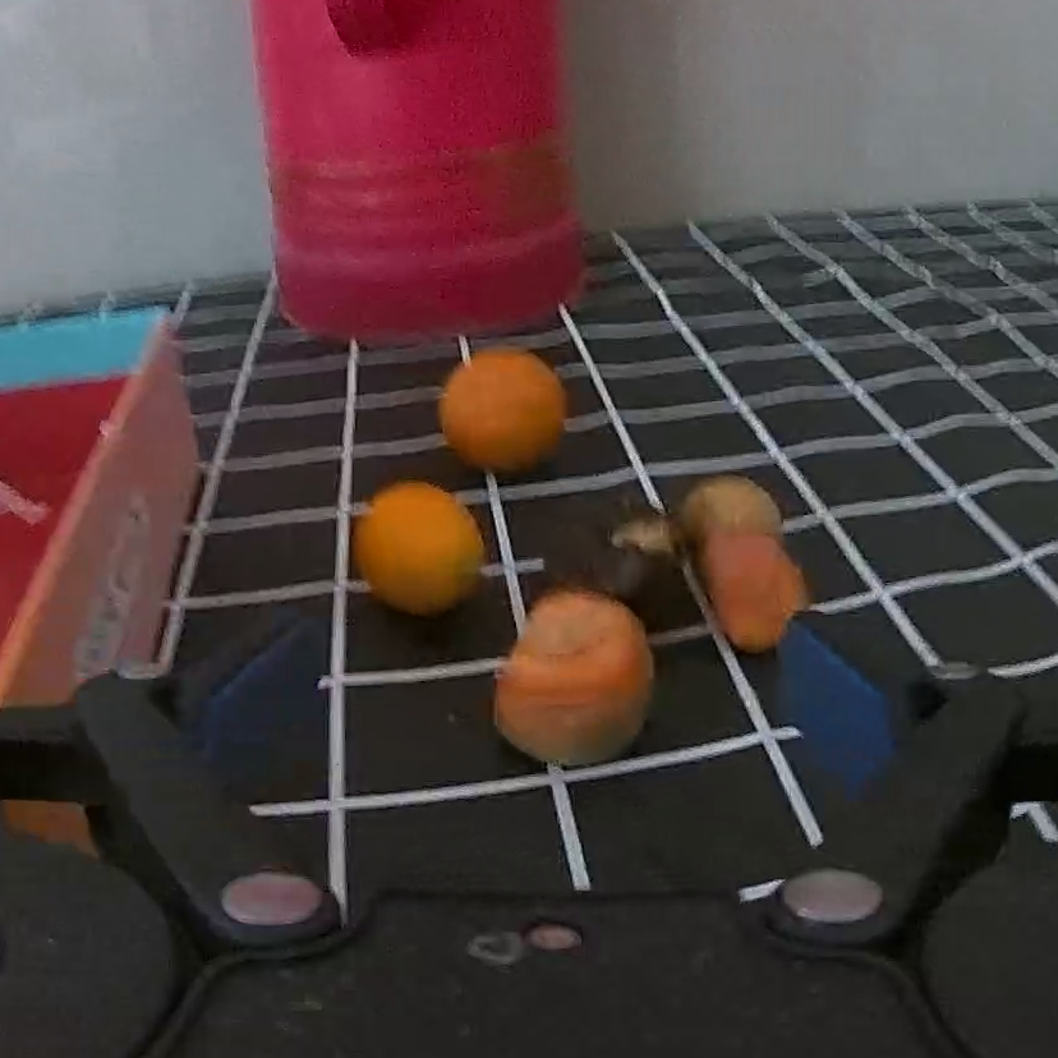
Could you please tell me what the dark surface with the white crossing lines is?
A grid-patterned cloth
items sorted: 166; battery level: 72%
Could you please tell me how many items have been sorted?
166 items
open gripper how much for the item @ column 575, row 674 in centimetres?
3cm
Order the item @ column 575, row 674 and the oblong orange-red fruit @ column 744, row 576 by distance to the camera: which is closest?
The item @ column 575, row 674
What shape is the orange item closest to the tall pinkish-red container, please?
Round, like a ball
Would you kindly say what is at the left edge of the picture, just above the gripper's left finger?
It is an open box with orange, red and light blue parts.
